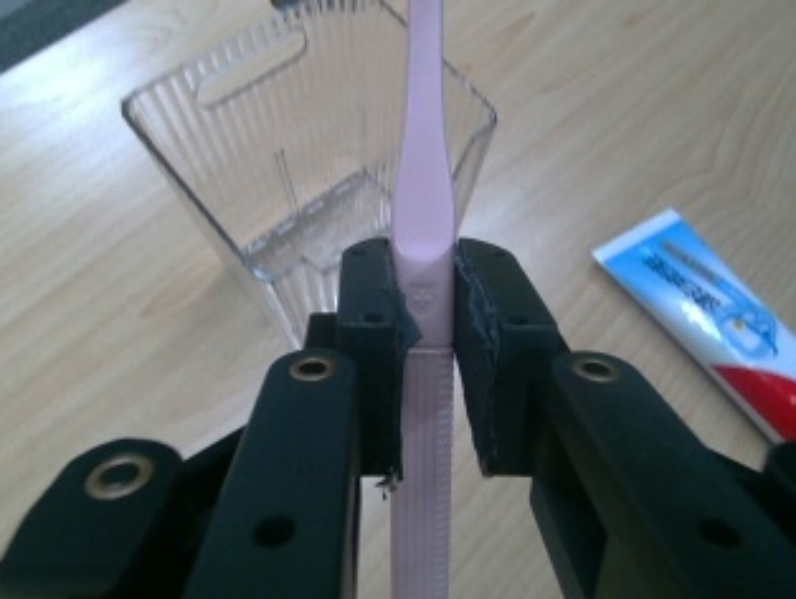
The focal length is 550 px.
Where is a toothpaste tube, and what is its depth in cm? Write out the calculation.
Location: (764, 359)
Edges: (733, 397), (794, 336)
Apparent size = √((794 − 733)² + (397 − 336)²) = 86 px
True size ≈ 3.9 cm
Depth = focal length × true size ÷ apparent size = 550 × 3.9 ÷ 86 = 24.9 cm
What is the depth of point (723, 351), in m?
0.253
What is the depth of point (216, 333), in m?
0.281
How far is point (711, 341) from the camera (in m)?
0.256
